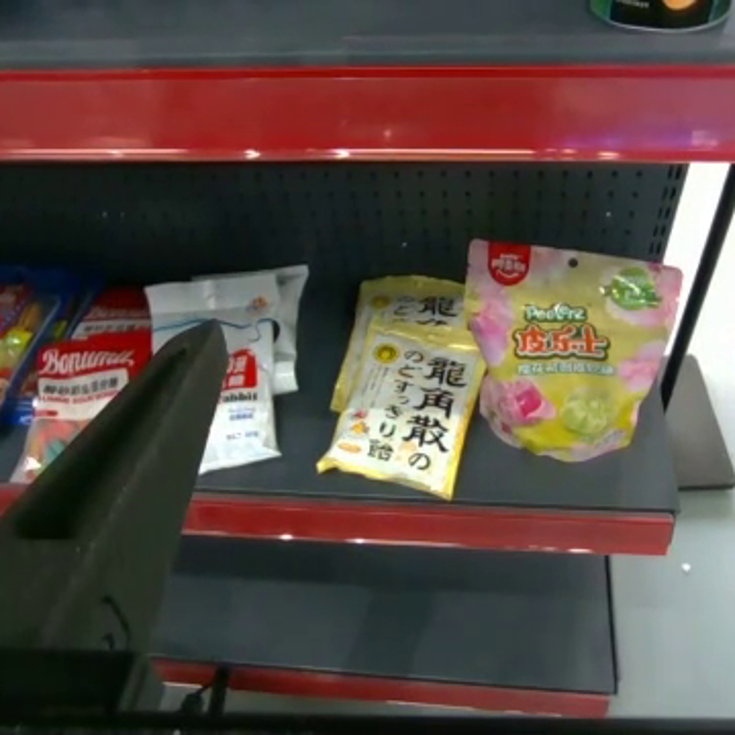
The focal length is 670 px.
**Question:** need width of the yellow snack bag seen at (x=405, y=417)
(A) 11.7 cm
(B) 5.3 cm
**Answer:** (A)

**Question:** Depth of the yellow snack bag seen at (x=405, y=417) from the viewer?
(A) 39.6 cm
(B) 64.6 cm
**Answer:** (B)

